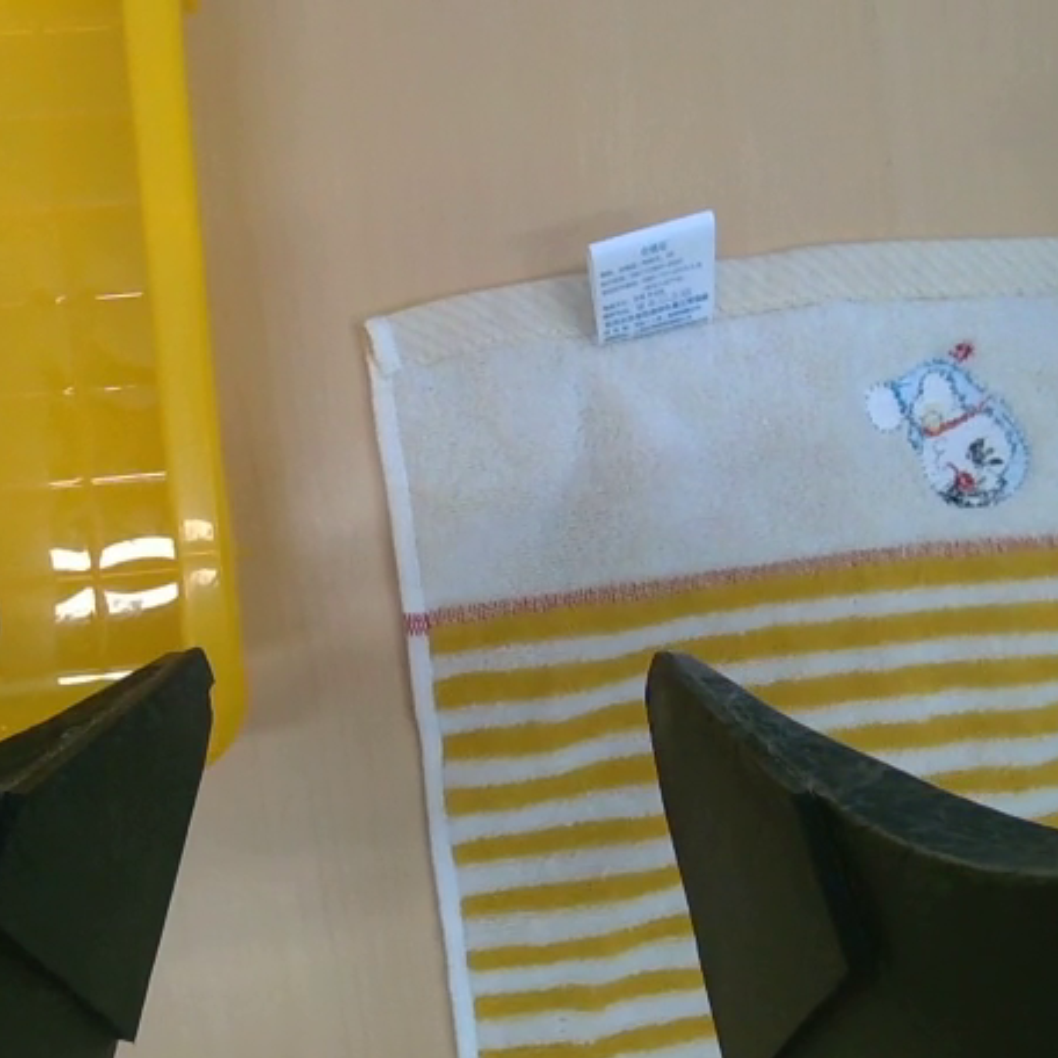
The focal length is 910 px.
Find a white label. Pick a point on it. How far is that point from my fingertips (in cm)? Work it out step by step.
Where the fingertips would meet: pixel (427, 669), depth ≈ 14.9 cm
White label: pixel (653, 277), depth ≈ 25.3 cm
Forward = object depth - fingertip depth = 25.3 - 14.9 = 10.4 cm
Right of the fingertips ≈ 5.9 cm
Down from the fingertips ≈ -9.8 cm
Total distance = sqrt(forward^2 + right^2 + down^2) = sqrt(10.4^2 + 5.9^2 + (-9.8)^2) = 15.5 cm
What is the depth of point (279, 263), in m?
0.265
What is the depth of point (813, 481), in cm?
27.3
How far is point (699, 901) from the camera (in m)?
0.121
